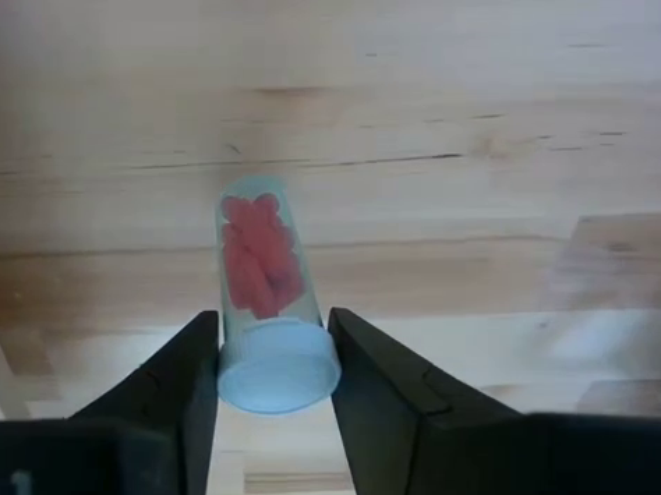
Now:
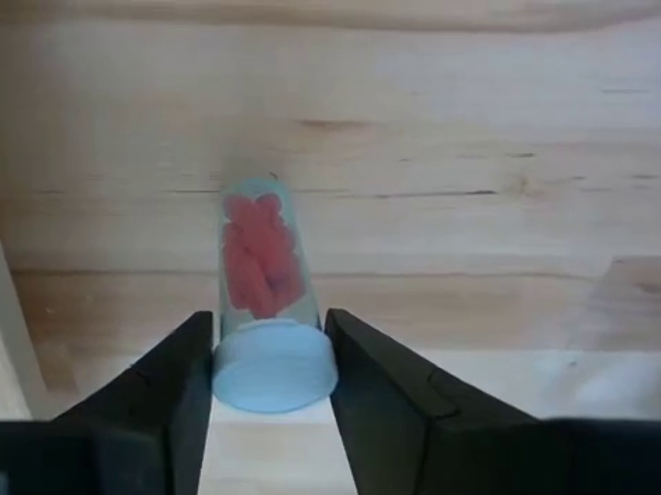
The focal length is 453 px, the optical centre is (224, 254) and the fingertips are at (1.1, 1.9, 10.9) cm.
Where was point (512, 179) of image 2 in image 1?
[478, 141]
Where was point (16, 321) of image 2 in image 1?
out of view
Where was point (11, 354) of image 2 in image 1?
out of view
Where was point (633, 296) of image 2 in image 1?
[600, 255]
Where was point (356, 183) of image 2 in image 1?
[322, 152]
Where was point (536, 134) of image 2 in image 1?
[500, 94]
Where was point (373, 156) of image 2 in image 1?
[337, 124]
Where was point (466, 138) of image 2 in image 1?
[430, 101]
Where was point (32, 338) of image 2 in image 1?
out of view
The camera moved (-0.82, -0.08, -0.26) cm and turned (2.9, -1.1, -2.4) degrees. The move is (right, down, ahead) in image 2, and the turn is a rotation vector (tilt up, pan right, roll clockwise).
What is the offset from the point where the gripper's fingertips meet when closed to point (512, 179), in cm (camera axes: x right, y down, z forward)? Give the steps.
Same point in image 1: (478, 141)
Lens distortion: small
With the camera's turn undone = (478, 141) rotated by (-2.9, 1.1, 2.4) degrees = (491, 175)
Parallax in x = 491 - 512 = -21 px
Pixels from centre = 491 - 224 = 267 px
Depth = (focal length * move right - pixels from centre * move ahead) / parallax = (453 * (-0.82) - 267 * (-0.26)) / (-21) = (-371.46 - (-69.42)) / (-21) = -302.04 / (-21) = 14.4 cm
Right of the camera = (x - centre x) * depth / focal length = (512 - 224) * 14.4 / 453 = 9.2 cm
Down from the camera = (y - centre y) * depth / focal length = (179 - 254) * 14.4 / 453 = -2.4 cm
Offset = (right, down, depth) - fingertips = (9.2, -2.4, 14.4) - (1.1, 1.9, 10.9) = (8.1, -4.3, 3.5) cm
Is that point where the fingertips would close? no
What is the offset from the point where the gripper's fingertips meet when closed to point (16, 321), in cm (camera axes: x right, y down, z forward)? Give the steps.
Same point in image 1: out of view, so can't triangulate
Depth: about 11.7 cm
Right of the camera = (x - centre x) * depth / focal length = (16 - 224) * 11.7 / 453 = -5.4 cm
Down from the camera = (y - centre y) * depth / focal length = (321 - 254) * 11.7 / 453 = 1.7 cm
Offset = (right, down, depth) - fingertips = (-5.4, 1.7, 11.7) - (1.1, 1.9, 10.9) = (-6.5, -0.2, 0.8) cm
Is that point where the fingertips would close? no
